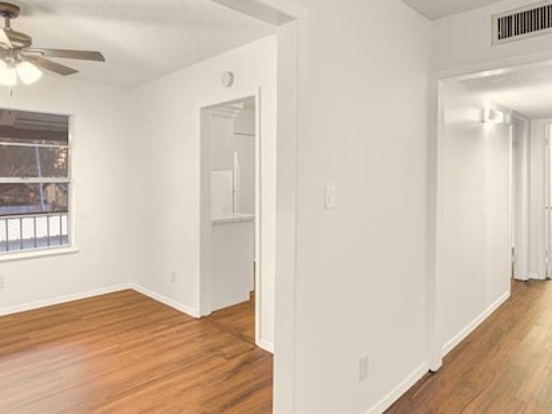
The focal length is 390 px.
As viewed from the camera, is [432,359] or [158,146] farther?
[158,146]

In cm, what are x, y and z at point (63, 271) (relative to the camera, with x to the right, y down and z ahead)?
(-248, 74, 466)

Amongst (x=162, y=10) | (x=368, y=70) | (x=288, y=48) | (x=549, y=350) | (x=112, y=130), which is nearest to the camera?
(x=288, y=48)

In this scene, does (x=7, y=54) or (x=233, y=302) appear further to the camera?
(x=233, y=302)

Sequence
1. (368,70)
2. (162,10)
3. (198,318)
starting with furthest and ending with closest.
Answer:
1. (198,318)
2. (162,10)
3. (368,70)

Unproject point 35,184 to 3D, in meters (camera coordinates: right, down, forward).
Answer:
(-2.80, -0.27, 4.60)

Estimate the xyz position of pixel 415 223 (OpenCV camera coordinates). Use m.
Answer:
(0.99, 0.11, 2.71)

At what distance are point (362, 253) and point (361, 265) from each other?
0.23ft

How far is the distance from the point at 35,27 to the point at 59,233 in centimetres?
261

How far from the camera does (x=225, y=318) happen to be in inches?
159

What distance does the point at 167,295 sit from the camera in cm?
455

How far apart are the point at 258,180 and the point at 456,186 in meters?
1.69

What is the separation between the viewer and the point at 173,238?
174 inches

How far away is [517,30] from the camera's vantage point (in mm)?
2347

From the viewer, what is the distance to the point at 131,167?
200 inches

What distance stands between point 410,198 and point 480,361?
1.50m

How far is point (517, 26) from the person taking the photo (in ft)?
7.69

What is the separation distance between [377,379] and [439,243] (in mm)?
1067

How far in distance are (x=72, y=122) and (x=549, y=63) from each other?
4791 mm

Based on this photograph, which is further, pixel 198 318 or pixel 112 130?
pixel 112 130

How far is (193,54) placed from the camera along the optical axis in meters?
3.60

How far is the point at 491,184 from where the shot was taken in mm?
4010

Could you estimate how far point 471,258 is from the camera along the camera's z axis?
3.56 metres
